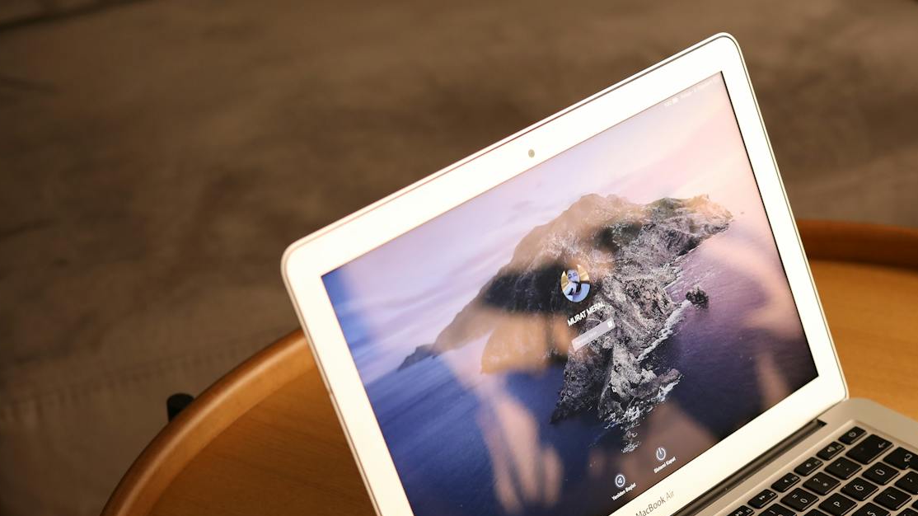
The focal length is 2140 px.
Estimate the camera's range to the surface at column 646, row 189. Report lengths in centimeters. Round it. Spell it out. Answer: ninety-six centimetres
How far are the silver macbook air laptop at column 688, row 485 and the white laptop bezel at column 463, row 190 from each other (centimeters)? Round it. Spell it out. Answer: eighteen centimetres
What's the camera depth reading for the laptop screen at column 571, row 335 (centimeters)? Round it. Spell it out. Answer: ninety-four centimetres
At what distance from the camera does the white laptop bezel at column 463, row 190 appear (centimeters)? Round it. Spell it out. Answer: ninety centimetres
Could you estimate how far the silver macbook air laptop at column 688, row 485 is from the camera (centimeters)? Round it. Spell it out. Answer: ninety-nine centimetres
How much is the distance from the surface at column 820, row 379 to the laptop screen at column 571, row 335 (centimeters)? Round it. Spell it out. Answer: sixteen centimetres
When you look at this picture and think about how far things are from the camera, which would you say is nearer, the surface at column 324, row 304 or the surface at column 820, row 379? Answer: the surface at column 324, row 304
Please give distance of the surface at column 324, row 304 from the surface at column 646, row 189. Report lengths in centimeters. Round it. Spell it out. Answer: seventeen centimetres
